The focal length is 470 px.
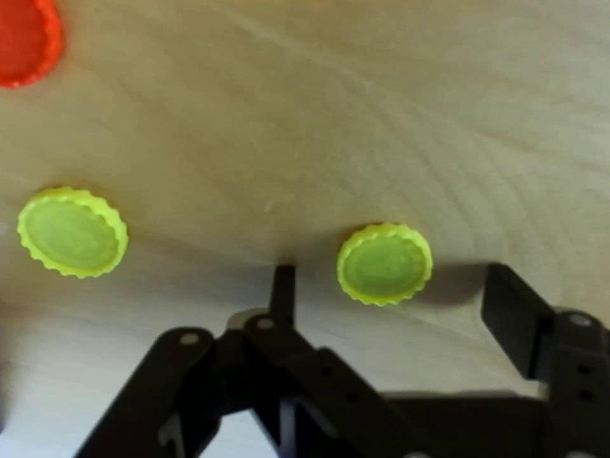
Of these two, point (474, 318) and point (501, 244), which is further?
point (474, 318)

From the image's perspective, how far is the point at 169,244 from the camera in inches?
6.16

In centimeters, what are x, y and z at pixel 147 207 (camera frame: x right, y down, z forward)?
(-5.0, -0.7, 14.8)

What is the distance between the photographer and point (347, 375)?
0.093 m

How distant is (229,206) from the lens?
0.148 metres

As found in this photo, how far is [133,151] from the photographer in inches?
5.37

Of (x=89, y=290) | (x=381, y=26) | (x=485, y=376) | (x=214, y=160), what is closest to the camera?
(x=381, y=26)

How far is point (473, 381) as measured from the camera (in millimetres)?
201

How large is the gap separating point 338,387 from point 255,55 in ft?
0.276

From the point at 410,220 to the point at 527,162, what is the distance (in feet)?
0.127

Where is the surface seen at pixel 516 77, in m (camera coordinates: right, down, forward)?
(0.057, -0.041, 0.125)

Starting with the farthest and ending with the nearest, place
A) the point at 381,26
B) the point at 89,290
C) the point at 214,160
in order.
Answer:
the point at 89,290 → the point at 214,160 → the point at 381,26

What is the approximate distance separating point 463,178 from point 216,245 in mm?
82

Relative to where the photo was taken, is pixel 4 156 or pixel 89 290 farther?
pixel 89 290

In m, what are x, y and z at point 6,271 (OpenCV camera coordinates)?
(-0.104, 0.015, 0.163)

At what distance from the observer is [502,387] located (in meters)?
0.204

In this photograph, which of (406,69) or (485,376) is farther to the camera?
(485,376)

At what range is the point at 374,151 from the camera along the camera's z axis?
13.7 centimetres

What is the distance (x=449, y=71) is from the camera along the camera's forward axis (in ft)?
0.407

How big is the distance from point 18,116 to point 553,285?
7.16 inches

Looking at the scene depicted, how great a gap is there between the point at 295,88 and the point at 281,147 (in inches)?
0.70

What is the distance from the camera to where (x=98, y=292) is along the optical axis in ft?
0.554
